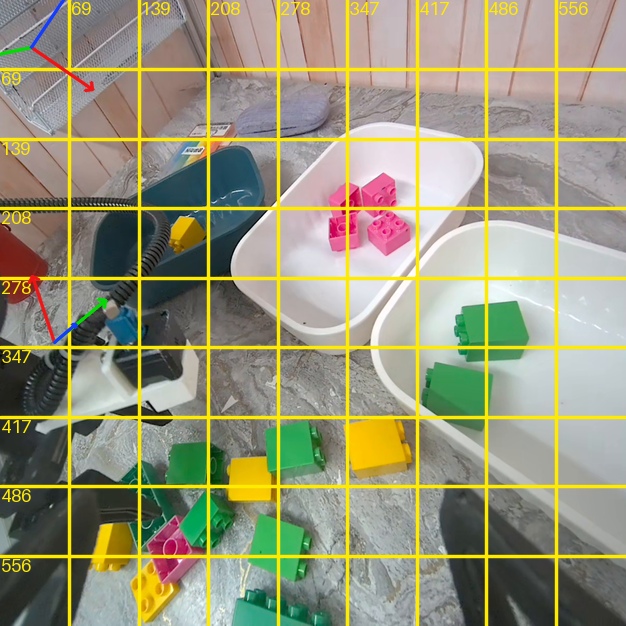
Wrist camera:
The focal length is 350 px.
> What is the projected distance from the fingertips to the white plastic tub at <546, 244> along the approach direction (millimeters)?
187
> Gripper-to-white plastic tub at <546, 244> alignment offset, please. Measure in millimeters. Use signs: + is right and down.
(214, -10)
